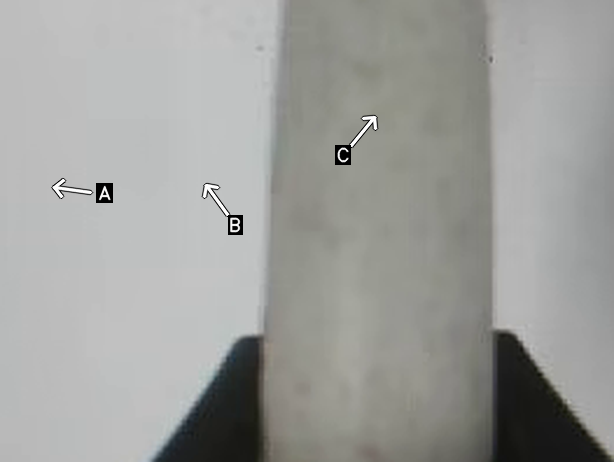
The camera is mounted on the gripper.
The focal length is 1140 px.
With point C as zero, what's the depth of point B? 203 mm
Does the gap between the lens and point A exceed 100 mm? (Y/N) Y
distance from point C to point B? 206 mm
